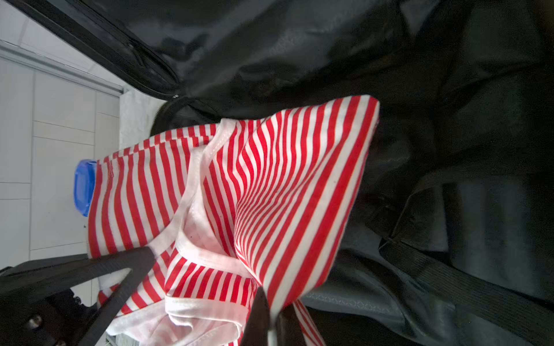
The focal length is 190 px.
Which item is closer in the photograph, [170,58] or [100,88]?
[170,58]

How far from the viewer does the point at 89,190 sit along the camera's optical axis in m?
0.314

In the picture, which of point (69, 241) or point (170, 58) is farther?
point (69, 241)

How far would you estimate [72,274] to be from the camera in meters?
0.139

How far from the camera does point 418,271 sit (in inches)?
6.11

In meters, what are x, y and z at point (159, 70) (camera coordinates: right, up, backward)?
(-0.147, 0.149, -0.265)

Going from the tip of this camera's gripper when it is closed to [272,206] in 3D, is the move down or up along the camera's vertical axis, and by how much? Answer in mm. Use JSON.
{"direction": "up", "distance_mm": 38}

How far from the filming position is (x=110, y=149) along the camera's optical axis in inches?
25.11

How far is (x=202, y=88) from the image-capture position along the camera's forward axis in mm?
230

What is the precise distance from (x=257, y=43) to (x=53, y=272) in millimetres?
234

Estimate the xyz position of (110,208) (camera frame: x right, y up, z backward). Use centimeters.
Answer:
(-14.4, -1.8, -17.9)

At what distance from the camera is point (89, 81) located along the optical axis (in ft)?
1.881

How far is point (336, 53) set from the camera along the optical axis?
0.160 m

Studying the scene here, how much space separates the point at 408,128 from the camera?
0.164 metres

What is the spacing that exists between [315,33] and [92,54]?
0.900 feet

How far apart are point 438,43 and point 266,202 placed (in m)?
0.167

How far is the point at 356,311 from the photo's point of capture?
196mm

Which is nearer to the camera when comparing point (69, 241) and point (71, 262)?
point (71, 262)

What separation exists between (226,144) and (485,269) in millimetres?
210

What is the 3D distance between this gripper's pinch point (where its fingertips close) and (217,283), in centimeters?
8.0

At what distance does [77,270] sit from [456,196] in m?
0.272

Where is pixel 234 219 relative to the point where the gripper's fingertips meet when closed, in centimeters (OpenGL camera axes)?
(-3.0, 2.1, -8.5)

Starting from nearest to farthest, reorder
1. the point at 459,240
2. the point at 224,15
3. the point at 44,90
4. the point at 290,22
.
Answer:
the point at 459,240
the point at 290,22
the point at 224,15
the point at 44,90

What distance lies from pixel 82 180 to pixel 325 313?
426mm

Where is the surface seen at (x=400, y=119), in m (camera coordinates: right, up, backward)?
(0.117, 0.054, -0.169)

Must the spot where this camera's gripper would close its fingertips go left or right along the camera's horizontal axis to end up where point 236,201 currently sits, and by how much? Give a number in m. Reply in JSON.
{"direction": "left", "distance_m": 0.028}

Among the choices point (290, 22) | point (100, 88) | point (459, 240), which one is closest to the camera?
point (459, 240)
